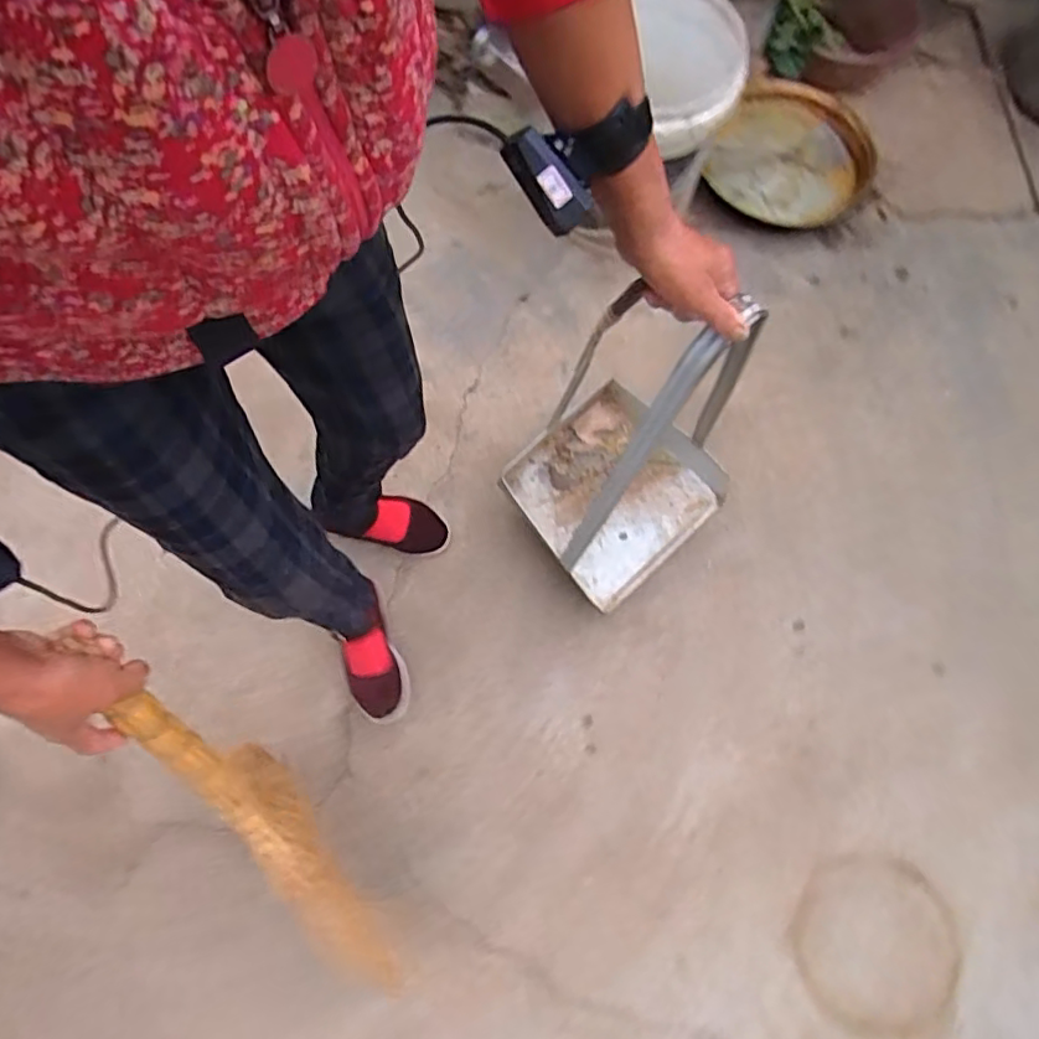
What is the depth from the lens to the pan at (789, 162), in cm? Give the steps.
Opposite edges: (724, 124), (867, 194)
True span parallel to the image plane ≈ 32.1 cm
Span in pixels = √((867 − 724)² + (194 − 124)²) = 159 px
Focal length ≈ 690 px
Distance from the camera = focal length × true span ÷ span in pixels = 690 × 32.1 ÷ 159 = 139.3 cm
